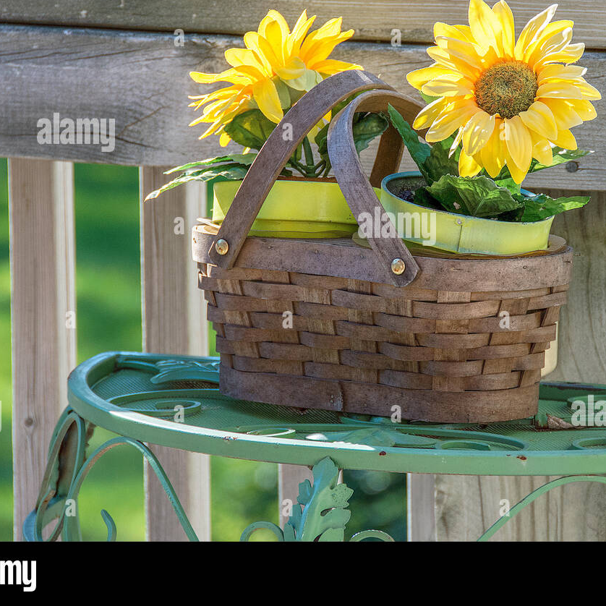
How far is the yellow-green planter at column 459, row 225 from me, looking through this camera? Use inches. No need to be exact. 32 in
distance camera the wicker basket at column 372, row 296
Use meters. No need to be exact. 0.83 m
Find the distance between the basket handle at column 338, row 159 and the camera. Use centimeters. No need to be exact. 81 cm
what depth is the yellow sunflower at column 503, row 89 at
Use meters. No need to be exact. 0.80 m
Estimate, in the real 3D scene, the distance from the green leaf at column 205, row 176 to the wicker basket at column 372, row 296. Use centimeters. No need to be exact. 14 cm
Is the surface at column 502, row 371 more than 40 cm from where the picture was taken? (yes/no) yes
